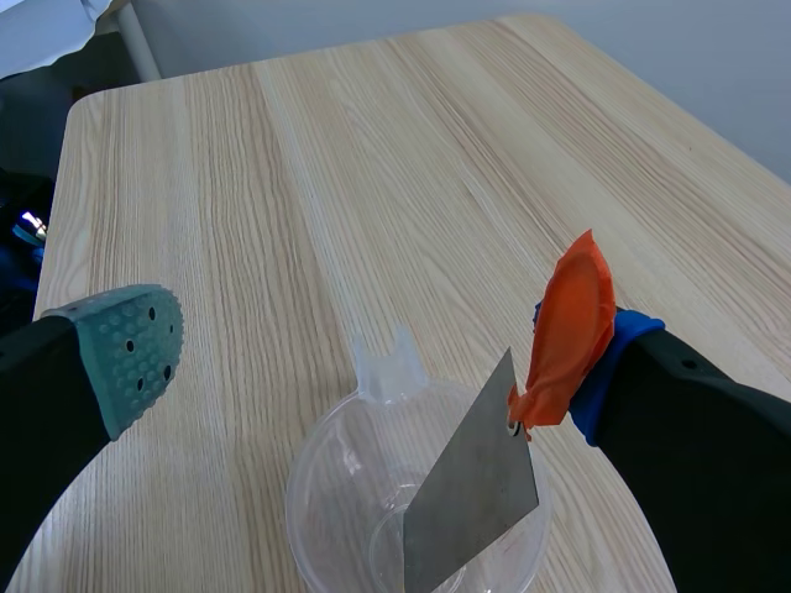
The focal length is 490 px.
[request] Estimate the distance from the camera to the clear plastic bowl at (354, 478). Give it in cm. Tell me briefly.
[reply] Approximately 26.3 cm.
